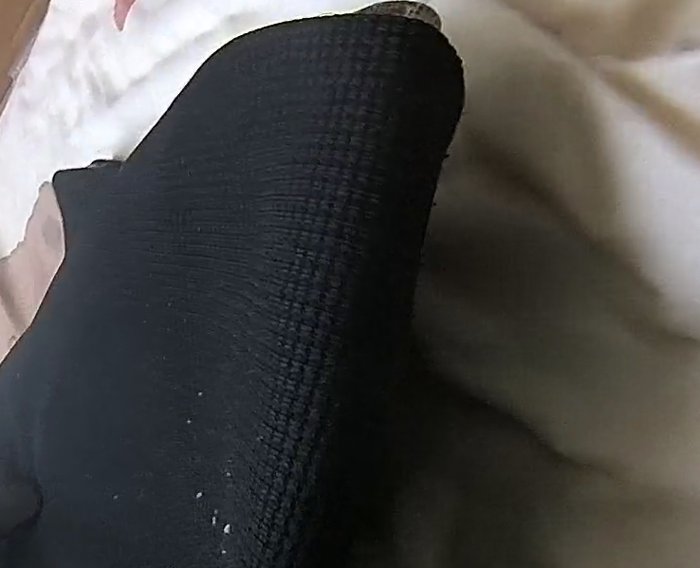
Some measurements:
Q: What's the spatial distance between point (622, 25) and point (322, 264) in centimeters? A rough figure will do. Reply in plain English.
A: roughly 9 cm
Q: I want to know how far point (622, 25) is from the camera. I need it in centimeters. A rough figure will do. Reply in plain English.
A: 13 cm, roughly.
Q: How far from the camera would you say point (322, 264) is in centimeters? A rough figure will do. Reply in plain English.
A: 10 cm from the camera.
Q: Identify whichever of point (682, 328) and point (503, 183) lies farther from the camera. Reply in plain English.
A: Point (503, 183), I'd say.
Q: Depth of point (621, 115) from the viewer in centimeters? A rough figure will do. Reply in plain English.
A: Maybe 12 cm.
Q: I want the one farther from the camera, point (56, 262) or point (495, 261). Reply in plain English.
A: point (56, 262)
Q: What is the distance between point (56, 262) and point (495, 261), measured point to point in centimeters? A rough figure will do. Reply in plain English.
A: Estimated: 29 cm.
